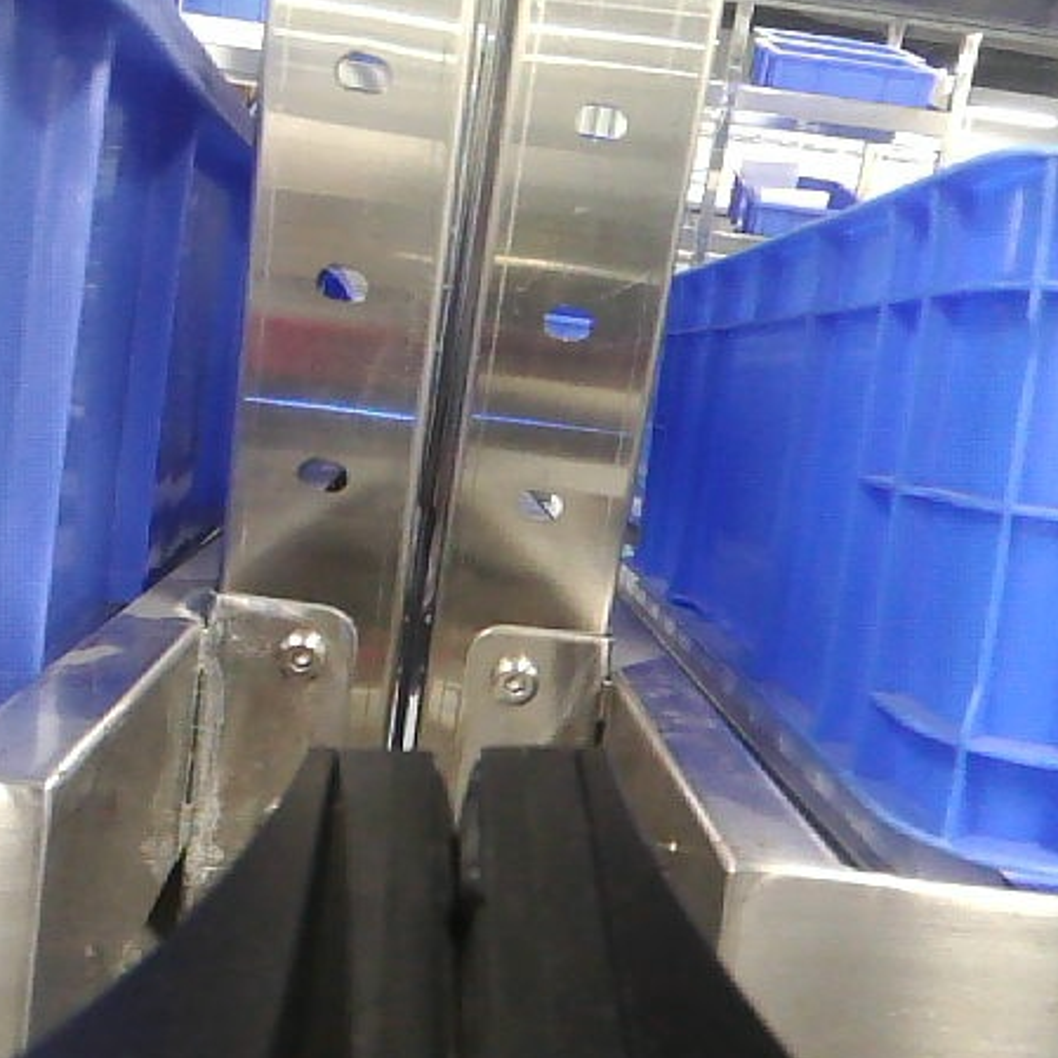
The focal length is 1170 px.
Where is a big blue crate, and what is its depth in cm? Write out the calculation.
Location: (929, 486)
Edge pixels: (926, 182), (926, 837)
Size in the image = 837 - 182 = 655 px
Real size ≈ 16.5 cm
Depth = focal length × real size / size in the image = 1170 × 16.5 / 655 = 29.5 cm
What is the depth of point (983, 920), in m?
0.210
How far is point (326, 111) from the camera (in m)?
0.284
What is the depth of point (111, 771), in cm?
24.0
